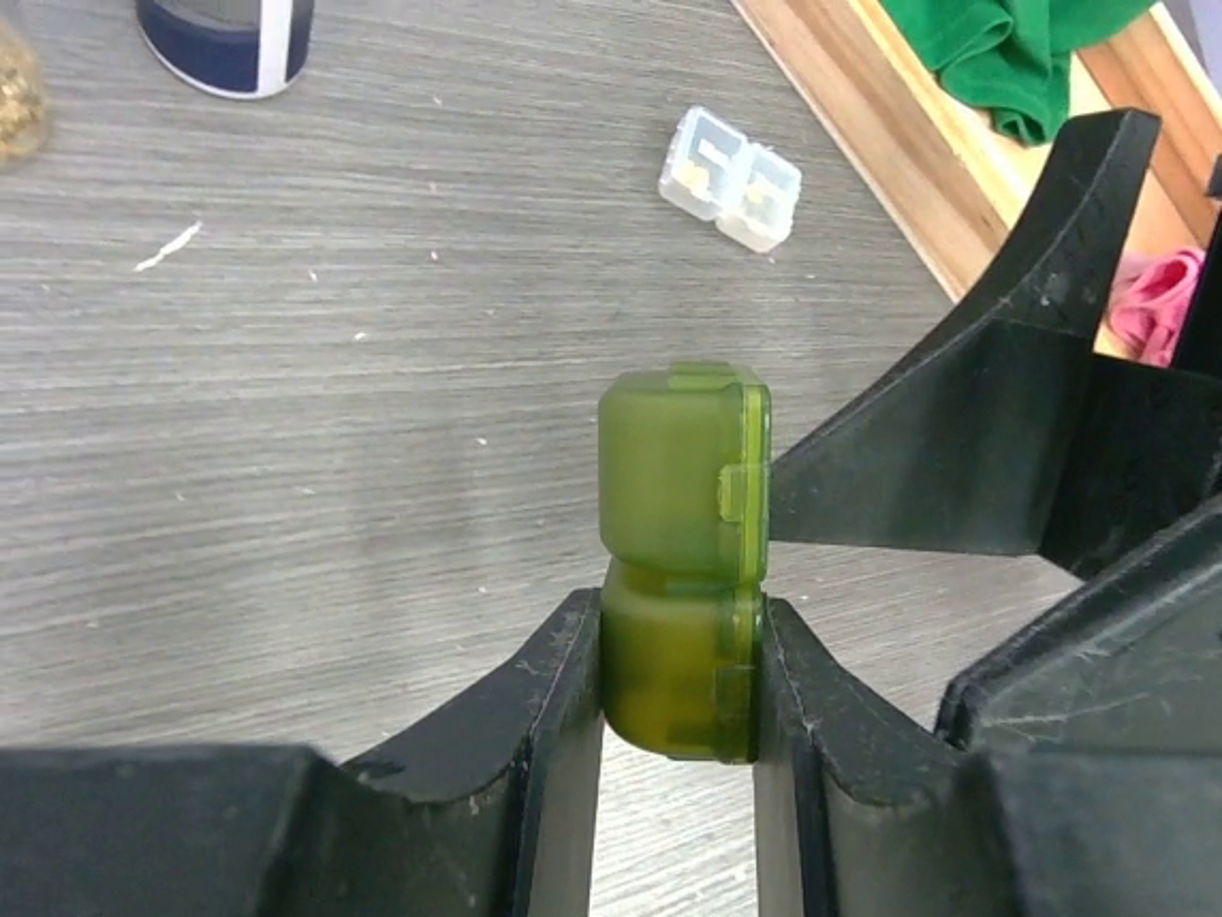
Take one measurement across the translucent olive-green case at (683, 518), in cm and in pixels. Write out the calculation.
Physical size ≈ 5.8 cm
Endpoints: (683, 364), (683, 757)
Apparent size = 757 − 364 = 393 px
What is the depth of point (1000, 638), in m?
0.40
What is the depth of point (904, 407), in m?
0.17
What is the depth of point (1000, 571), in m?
0.41
